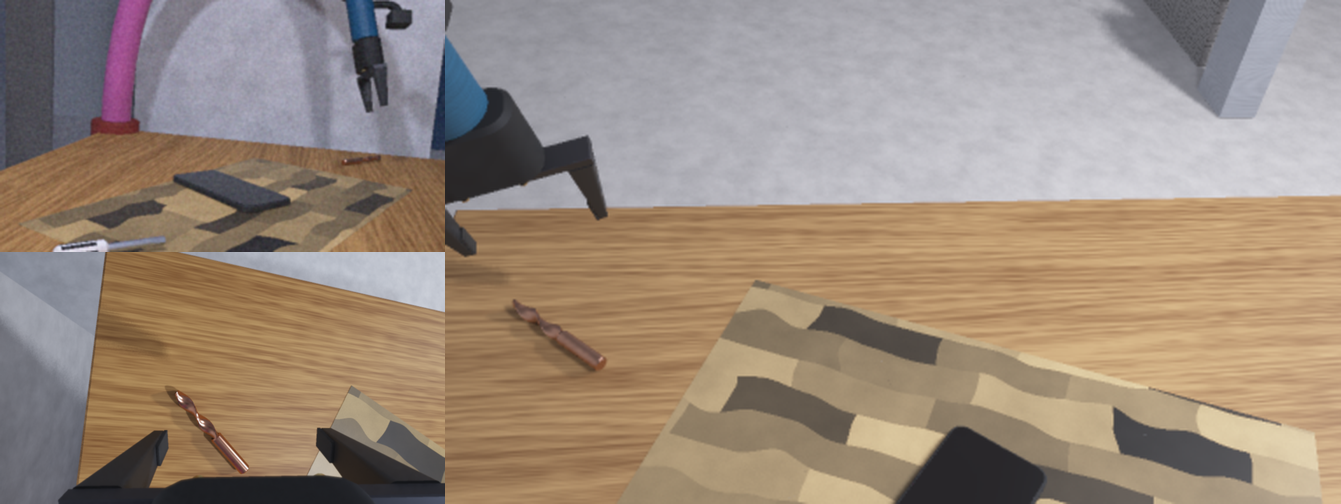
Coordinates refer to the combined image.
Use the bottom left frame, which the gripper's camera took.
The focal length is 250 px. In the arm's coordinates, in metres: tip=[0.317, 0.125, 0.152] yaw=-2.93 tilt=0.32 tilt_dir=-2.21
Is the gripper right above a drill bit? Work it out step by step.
Drill bit: at (212, 432)
Spot straight below the gripper: (210, 415)
Gap right in the picture: about 0.000 m
Gap up in the picture: about -0.013 m
Picture right, in the arm's axes = (cos(yaw), sin(yaw)) = (cos(-2.93), sin(-2.93)) = (-0.978, -0.210)
Picture up, in the arm's axes = (-sin(yaw), cos(yaw)) = (0.210, -0.978)
Move = gap right * picture right + gap up * picture up = 0.000 * (-0.978, -0.210) + (-0.013) * (0.210, -0.978) = (-0.003, 0.013) m
New position = tip + move = (0.317, 0.125) + (-0.003, 0.013) = (0.314, 0.138) m
Distance to move = sqrt((-0.003)^2 + 0.013^2) = 0.013 m
Lined up (within 0.02 m)? 0.013 < 0.02, so yes
